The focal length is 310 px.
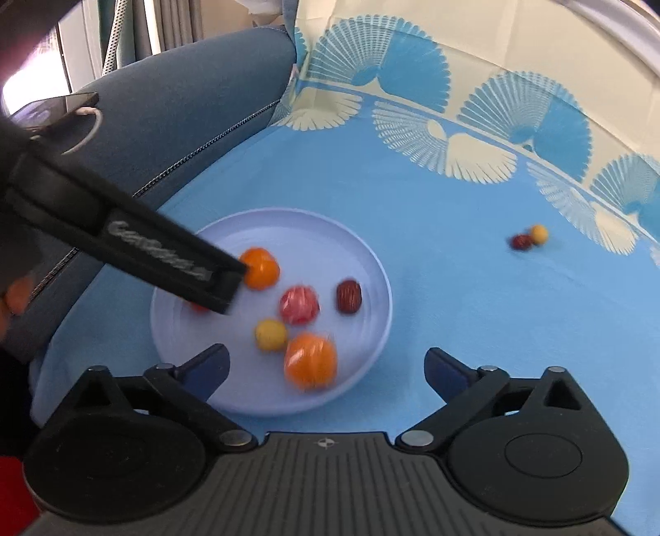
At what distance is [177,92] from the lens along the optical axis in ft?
0.987

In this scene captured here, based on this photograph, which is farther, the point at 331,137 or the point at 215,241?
the point at 331,137

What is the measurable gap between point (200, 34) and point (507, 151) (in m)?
0.963

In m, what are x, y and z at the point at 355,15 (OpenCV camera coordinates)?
(0.051, -0.476, 0.409)

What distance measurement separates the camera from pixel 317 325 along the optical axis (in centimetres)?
25.2

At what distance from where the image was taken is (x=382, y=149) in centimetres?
45.2

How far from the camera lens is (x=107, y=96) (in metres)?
0.234

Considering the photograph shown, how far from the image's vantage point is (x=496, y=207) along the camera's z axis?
38.1cm

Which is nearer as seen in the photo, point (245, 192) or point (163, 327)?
point (163, 327)

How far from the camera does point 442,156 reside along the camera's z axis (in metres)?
0.450

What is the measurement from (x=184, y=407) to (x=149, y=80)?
1.277 feet

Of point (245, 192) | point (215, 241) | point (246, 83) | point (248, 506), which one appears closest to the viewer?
point (248, 506)

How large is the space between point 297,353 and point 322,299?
0.071m

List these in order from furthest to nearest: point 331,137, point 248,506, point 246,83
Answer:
point 331,137
point 246,83
point 248,506

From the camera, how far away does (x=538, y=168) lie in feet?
1.475

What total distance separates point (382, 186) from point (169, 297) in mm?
291

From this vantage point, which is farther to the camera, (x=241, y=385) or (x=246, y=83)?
(x=246, y=83)

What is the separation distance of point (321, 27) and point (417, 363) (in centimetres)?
58.0

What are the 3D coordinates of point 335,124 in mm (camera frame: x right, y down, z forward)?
(13, -268, 498)

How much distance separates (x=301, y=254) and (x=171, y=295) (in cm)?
12.9

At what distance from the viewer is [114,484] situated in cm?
3.5

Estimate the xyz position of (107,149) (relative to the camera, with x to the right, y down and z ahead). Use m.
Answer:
(-0.224, -0.129, 0.234)

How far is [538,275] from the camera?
308 millimetres
